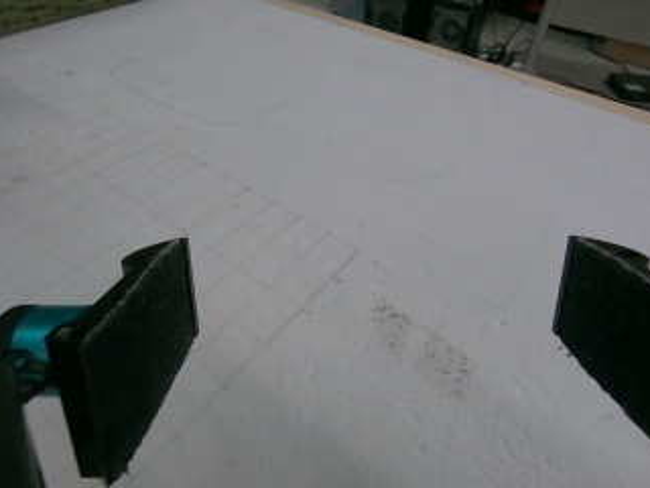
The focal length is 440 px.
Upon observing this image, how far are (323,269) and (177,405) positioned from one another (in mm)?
89

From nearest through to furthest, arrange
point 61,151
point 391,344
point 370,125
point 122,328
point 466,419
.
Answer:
point 122,328 → point 466,419 → point 391,344 → point 61,151 → point 370,125

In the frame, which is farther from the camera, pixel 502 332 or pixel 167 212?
pixel 167 212

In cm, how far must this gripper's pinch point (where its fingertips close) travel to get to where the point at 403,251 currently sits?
12.0

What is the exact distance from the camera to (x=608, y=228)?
0.250 m

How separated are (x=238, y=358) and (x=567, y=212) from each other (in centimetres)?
20.6

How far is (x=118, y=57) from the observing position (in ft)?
1.240

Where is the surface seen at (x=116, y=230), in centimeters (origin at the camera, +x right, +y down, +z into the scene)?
(-10.8, -0.7, 22.9)

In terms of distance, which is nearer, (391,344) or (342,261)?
(391,344)

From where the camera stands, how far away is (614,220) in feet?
0.836

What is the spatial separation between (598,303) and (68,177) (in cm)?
27.2

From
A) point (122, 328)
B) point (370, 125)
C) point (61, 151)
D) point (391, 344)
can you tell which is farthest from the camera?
point (370, 125)

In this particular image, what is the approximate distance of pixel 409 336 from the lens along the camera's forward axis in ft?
0.630

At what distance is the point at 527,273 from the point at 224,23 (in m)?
0.387

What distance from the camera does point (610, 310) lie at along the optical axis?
8.2 centimetres

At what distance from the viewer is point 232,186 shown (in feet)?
0.851

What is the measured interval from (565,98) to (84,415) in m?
0.413

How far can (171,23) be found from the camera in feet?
1.453

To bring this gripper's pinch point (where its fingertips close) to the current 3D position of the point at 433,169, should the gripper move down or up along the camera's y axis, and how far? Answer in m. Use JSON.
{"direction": "up", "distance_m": 0.054}

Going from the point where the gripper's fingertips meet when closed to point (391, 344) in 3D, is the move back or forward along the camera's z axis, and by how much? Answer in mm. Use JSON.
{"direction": "forward", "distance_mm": 76}

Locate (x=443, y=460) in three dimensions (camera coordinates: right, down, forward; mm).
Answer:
(42, 77, 156)

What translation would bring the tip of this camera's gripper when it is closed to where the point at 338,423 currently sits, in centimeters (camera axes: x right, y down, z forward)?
(-0.5, 6.0, 5.1)

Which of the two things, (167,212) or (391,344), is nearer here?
(391,344)

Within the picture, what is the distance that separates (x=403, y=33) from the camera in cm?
157.7

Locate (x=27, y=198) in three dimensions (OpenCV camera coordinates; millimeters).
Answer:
(-165, -25, 244)

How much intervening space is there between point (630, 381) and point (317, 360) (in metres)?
0.121

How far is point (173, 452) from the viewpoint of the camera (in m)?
0.153
